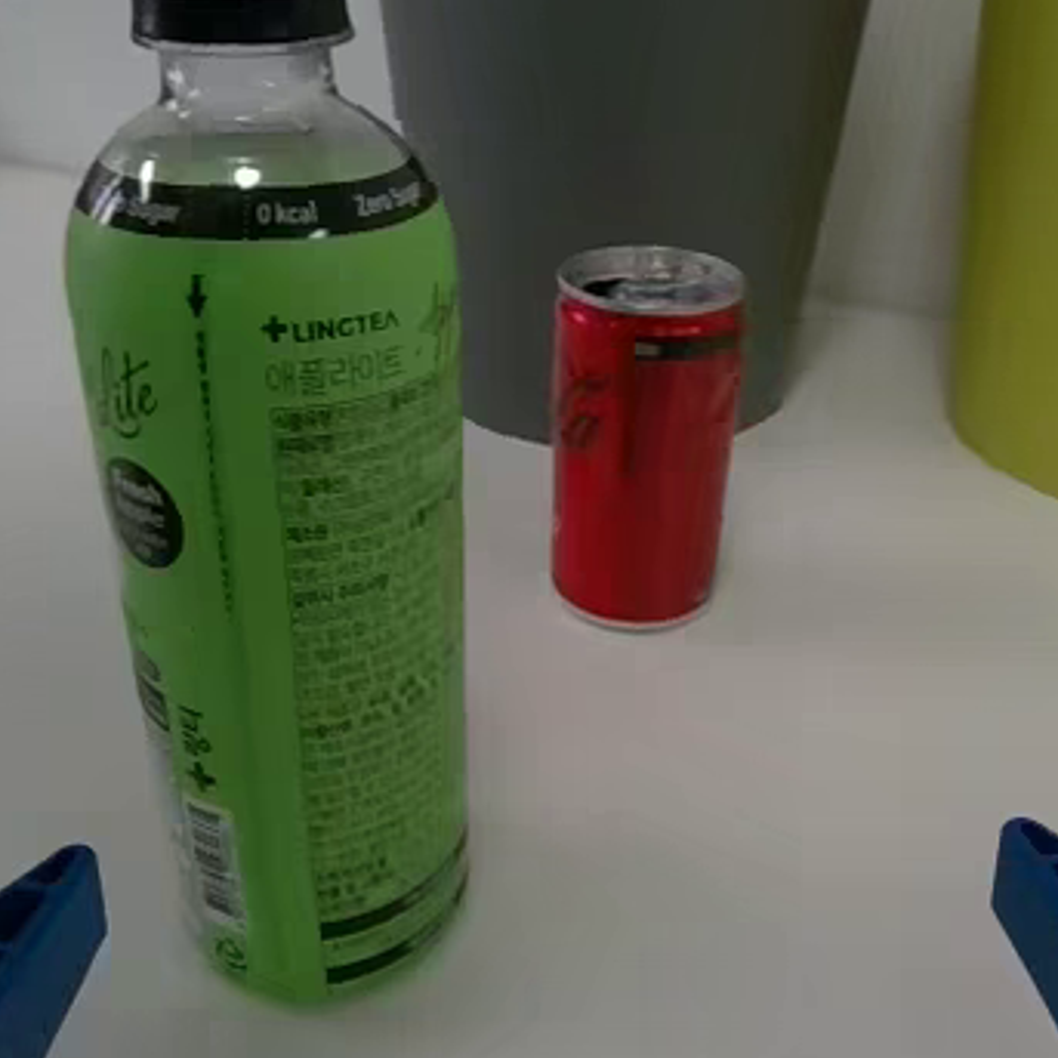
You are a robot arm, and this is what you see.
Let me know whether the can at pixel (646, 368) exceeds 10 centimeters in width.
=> no
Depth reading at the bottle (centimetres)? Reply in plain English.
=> Somewhere near 17 centimeters.
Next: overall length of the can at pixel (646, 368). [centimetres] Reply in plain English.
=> Around 11 centimeters long.
